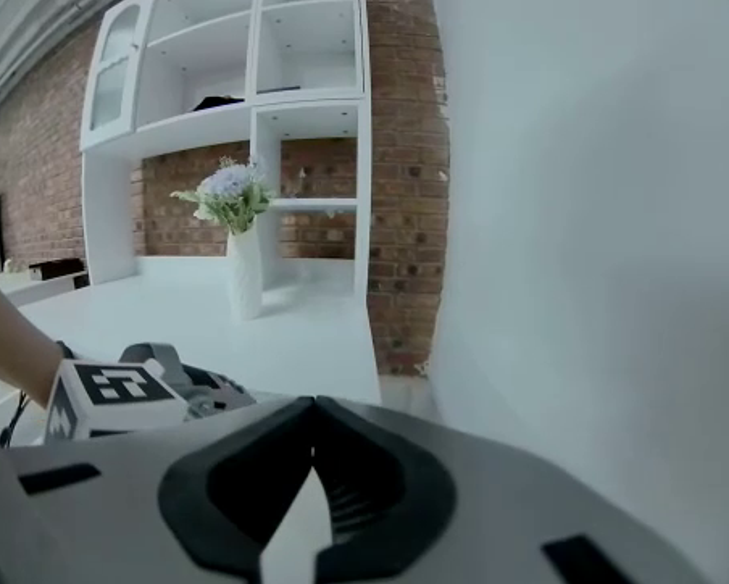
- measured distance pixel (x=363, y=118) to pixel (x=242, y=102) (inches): 12.1
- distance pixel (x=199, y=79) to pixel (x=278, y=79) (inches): 14.5
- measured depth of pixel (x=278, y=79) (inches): 22.6
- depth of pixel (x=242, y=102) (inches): 17.9
